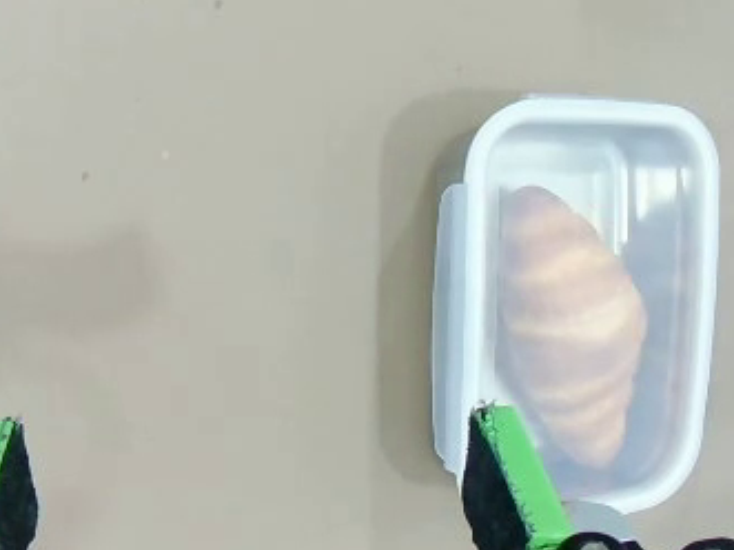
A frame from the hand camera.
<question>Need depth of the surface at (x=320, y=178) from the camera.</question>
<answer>36.1 centimetres</answer>
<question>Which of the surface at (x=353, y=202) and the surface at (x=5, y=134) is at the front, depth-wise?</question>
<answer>The surface at (x=5, y=134)</answer>
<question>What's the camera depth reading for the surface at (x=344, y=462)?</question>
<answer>38.6 centimetres</answer>
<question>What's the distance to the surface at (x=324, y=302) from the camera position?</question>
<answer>37.0 centimetres</answer>
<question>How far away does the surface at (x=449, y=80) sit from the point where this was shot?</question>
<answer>37.3 centimetres</answer>
